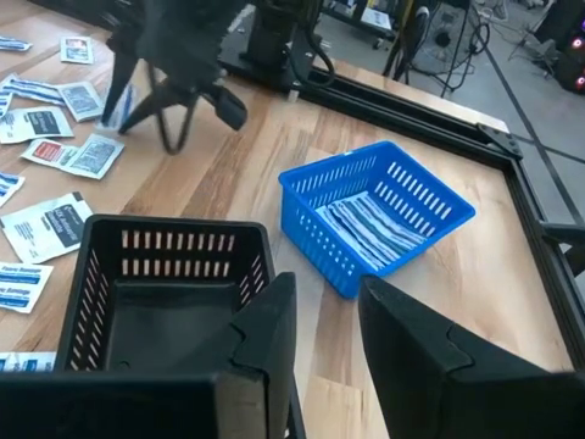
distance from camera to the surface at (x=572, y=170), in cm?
266.2 centimeters

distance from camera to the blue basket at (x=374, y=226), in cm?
38.7 centimeters

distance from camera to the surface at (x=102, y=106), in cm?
40.4 centimeters

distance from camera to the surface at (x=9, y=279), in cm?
25.4 centimeters

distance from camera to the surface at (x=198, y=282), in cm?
28.9 centimeters

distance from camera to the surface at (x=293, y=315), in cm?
8.8 centimeters

